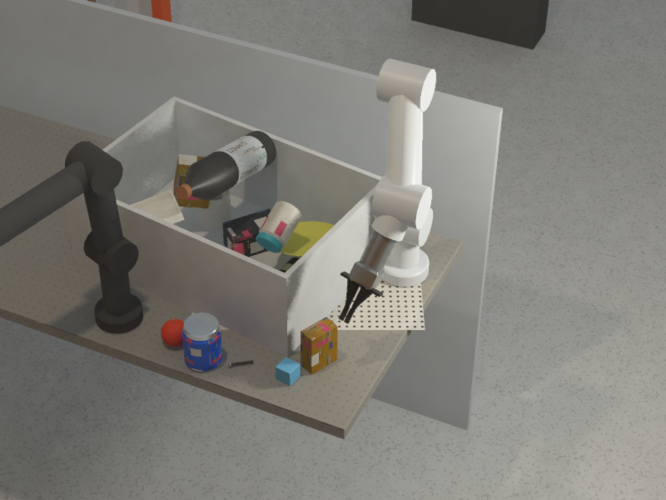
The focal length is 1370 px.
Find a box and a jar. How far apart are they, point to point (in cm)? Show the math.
Box: pixel (319, 345), depth ≈ 283.3 cm
Jar: pixel (201, 342), depth ≈ 281.9 cm
Offset in the image plane ≈ 24.1 cm
Depth offset = 283.3 - 281.9 = 1.4 cm
Straight-line distance = √(offset in the image plane² + depth offset²) = √(24.1² + 1.4²) = 24.1 cm
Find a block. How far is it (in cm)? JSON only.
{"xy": [287, 371], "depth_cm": 282.7}
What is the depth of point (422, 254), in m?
3.120
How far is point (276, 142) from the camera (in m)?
3.148
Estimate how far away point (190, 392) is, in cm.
393.5
